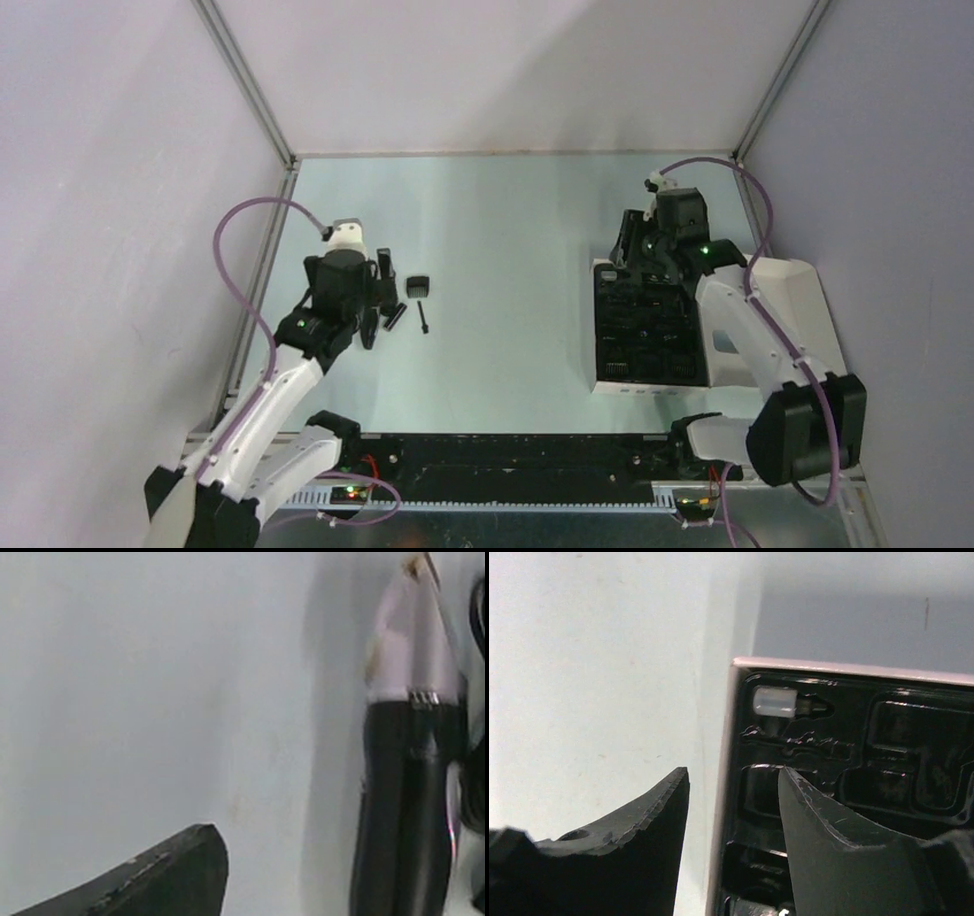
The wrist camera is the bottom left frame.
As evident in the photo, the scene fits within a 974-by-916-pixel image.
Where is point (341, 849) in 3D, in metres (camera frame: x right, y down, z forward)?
(0.041, 0.047, 0.305)

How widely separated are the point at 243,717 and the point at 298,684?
27mm

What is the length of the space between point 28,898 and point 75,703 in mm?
83

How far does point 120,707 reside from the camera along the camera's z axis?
34.4 cm

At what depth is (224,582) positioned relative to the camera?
341 millimetres

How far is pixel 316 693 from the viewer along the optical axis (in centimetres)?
32.0

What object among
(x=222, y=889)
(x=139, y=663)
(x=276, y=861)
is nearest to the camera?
(x=222, y=889)

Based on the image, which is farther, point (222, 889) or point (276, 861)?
point (276, 861)

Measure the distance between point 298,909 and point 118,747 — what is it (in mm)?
104

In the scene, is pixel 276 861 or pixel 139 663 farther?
pixel 139 663

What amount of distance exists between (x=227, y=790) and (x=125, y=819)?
0.045 m

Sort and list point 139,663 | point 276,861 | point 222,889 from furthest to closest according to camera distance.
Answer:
1. point 139,663
2. point 276,861
3. point 222,889

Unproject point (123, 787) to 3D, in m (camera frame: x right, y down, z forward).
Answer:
(-0.047, 0.022, 0.337)

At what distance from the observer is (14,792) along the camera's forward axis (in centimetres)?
35.1

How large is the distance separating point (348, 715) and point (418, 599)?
2.47 inches

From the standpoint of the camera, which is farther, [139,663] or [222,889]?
[139,663]

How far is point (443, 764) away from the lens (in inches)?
10.47

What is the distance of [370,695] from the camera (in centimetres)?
28.2

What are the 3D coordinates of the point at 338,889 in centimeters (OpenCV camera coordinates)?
(3.9, 6.3, 30.3)

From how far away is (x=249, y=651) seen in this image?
1.088 ft

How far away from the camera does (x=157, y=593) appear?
1.145 feet

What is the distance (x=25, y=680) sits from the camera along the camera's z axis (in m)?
0.359

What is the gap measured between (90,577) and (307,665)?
4.20 inches
